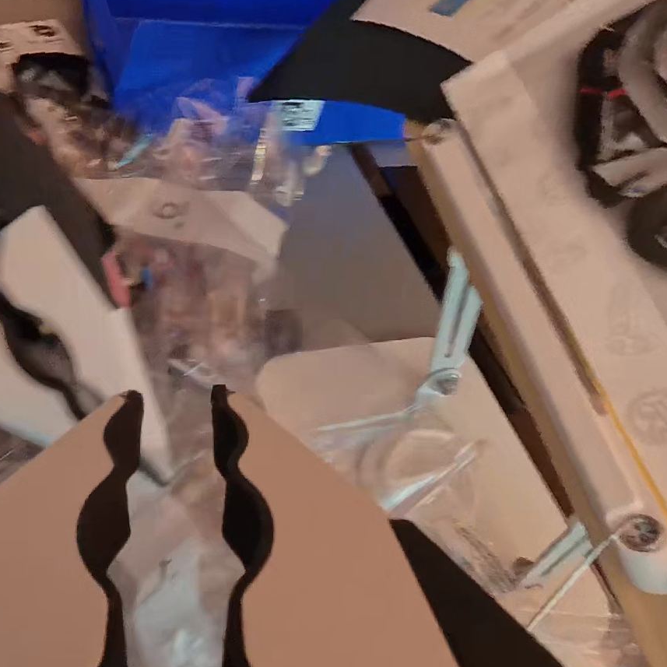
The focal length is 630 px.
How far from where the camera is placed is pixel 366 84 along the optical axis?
0.392 meters

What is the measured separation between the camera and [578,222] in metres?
0.270

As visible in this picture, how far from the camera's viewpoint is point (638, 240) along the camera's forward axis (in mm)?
260

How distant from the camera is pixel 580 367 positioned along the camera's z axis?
251mm

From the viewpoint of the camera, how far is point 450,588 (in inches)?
3.31

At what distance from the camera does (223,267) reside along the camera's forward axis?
0.411 metres

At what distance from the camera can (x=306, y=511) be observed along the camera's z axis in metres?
0.094

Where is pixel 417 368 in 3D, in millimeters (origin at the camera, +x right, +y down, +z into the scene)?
(50, 32, 476)

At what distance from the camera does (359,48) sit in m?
0.422

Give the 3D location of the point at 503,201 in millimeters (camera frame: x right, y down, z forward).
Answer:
(59, -46, 285)

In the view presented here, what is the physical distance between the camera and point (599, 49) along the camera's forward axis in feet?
0.984
